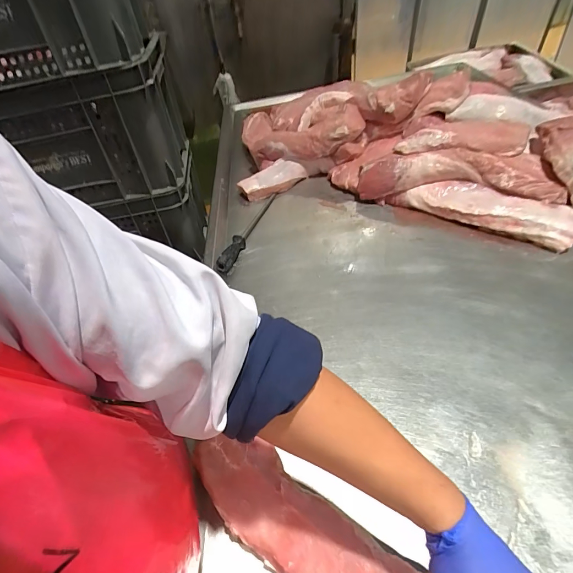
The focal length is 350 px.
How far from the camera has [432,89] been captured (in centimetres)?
107.3

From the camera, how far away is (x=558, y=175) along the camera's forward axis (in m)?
0.908

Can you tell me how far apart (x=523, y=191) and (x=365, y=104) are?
0.494 metres

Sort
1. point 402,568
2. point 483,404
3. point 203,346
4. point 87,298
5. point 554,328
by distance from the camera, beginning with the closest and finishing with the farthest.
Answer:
point 87,298 → point 203,346 → point 402,568 → point 483,404 → point 554,328

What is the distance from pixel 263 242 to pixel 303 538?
27.72 inches

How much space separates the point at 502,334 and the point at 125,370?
682 mm

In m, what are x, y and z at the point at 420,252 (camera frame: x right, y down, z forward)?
(0.310, -0.068, 0.880)

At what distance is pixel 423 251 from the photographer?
0.881 metres

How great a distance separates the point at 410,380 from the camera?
0.611 m

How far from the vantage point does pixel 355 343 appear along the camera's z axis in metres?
0.686

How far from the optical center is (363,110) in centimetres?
113.5

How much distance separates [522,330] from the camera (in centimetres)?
69.1

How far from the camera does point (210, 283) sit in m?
0.267

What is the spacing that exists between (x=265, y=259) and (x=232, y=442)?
50.0 cm

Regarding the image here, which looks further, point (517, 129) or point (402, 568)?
point (517, 129)

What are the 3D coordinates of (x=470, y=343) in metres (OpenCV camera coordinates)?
(0.329, 0.111, 0.661)

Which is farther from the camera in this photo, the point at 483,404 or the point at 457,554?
the point at 483,404

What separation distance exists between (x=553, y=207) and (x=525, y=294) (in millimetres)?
257

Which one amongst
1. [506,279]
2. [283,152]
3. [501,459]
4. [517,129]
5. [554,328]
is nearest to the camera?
[501,459]

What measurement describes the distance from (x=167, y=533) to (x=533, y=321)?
728 mm

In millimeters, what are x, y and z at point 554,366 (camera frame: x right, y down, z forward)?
(443, 142, 618)

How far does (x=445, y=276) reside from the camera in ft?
2.668

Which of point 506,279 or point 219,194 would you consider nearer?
point 506,279
